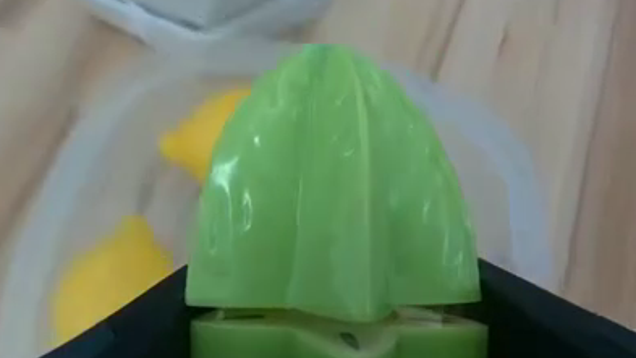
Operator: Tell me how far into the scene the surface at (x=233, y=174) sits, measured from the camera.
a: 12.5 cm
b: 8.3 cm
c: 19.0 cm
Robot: b
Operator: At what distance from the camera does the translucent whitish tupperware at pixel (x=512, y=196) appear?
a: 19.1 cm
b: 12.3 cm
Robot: a
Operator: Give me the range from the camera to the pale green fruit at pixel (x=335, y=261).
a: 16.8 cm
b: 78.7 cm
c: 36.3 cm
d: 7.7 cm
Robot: d
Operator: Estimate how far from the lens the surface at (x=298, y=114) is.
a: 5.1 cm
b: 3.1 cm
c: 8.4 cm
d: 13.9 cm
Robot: c
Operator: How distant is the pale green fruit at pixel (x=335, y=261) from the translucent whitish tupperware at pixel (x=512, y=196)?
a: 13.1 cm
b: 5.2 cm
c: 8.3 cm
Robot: a
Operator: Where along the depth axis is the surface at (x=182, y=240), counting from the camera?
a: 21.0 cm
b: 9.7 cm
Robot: a
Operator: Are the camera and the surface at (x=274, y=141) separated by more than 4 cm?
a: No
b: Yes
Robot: b
